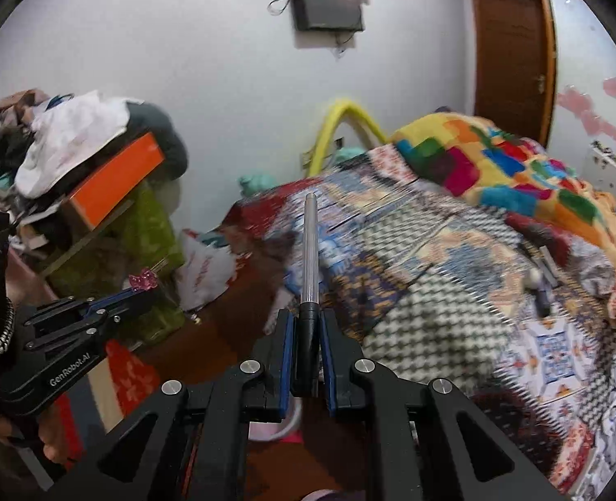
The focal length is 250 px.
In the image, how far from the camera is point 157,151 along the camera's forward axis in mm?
534

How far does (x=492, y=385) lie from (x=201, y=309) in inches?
40.10

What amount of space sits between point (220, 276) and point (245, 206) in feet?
1.628

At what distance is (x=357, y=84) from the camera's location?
1.263 meters

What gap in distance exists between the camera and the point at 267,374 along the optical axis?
7.6cm

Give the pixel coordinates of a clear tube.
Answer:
[311,247]

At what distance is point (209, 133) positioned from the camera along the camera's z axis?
0.978 meters

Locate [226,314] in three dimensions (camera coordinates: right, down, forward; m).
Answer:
(-0.327, 0.256, 0.951)

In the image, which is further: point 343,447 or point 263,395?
point 343,447

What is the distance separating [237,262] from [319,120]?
34.78 inches

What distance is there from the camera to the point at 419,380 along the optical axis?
0.324m

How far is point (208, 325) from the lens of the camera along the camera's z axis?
0.916m

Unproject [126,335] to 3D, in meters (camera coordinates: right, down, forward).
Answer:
(-0.718, 0.337, 0.771)

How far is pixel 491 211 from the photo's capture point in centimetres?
54.5

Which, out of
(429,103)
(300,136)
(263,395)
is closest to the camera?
(263,395)

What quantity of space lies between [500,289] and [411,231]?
21.8 cm

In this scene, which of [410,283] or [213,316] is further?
[213,316]

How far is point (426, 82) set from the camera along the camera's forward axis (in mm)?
1581
